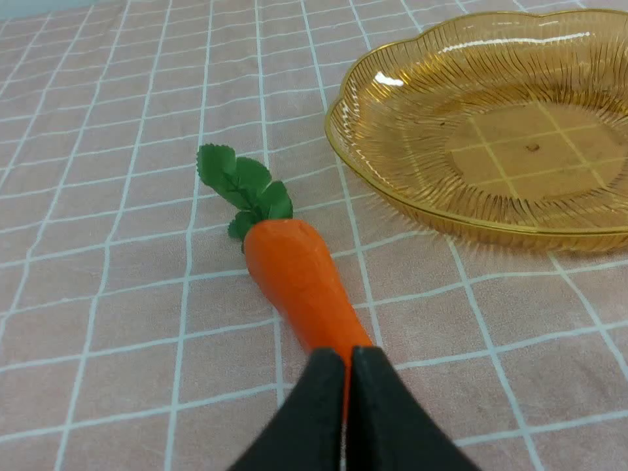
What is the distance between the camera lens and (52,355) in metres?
0.30

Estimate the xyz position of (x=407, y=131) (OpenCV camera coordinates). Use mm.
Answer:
(63, -70, 395)

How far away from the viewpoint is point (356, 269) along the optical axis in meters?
0.31

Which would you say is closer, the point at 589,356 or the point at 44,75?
the point at 589,356

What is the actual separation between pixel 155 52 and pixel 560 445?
0.49 metres

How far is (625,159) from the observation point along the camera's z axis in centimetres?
34.6

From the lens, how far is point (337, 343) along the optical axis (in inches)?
9.88

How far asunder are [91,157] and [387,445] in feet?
1.32

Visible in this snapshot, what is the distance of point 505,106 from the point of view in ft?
1.34

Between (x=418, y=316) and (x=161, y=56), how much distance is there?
0.39 meters

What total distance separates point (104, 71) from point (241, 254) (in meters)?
0.31

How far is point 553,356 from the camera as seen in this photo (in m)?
0.25

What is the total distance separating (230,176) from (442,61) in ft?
0.65

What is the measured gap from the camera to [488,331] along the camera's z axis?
0.871ft

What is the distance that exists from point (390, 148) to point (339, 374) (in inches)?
11.61

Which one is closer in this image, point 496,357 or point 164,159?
point 496,357

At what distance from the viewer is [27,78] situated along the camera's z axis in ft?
1.83

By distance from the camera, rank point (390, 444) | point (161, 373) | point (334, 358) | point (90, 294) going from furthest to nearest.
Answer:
point (90, 294) → point (161, 373) → point (334, 358) → point (390, 444)

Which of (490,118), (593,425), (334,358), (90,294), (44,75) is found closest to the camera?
(334,358)

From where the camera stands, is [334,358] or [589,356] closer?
[334,358]

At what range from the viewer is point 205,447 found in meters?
0.24

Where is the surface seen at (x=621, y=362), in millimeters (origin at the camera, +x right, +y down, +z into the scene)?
(128, 53, 243)

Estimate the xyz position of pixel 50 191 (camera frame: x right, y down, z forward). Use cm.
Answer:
(-17.7, -2.9, 40.6)
